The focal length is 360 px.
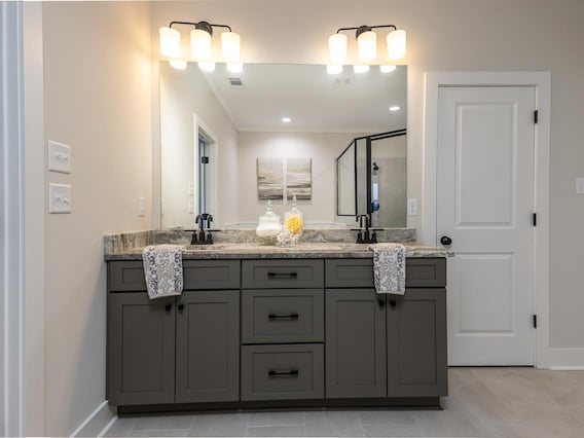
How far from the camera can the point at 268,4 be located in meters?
2.49

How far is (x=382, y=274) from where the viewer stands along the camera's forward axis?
6.20 feet

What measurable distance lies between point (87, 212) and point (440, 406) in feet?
6.94

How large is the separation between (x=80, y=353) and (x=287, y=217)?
1372 millimetres

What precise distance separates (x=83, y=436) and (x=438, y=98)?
112 inches

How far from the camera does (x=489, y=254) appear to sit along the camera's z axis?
2.51 m

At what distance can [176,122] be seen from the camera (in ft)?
8.37

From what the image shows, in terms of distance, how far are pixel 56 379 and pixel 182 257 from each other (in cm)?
73

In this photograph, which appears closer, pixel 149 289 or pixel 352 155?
pixel 149 289

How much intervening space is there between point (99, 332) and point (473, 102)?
2735 mm

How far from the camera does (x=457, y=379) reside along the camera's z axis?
91.5 inches

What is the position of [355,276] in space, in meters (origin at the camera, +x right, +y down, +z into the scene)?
(0.35, 0.31, 1.95)

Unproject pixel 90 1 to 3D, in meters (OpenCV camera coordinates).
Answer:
(-0.96, -1.04, 1.76)

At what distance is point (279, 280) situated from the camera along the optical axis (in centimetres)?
196

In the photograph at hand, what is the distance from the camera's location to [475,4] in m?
2.46

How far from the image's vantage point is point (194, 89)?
2553 mm

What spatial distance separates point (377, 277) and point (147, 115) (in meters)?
1.82

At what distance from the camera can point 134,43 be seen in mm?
2230

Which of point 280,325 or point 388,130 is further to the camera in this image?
point 388,130

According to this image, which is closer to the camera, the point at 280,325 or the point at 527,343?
the point at 280,325

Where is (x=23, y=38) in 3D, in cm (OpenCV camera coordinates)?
(-96, -64, 132)
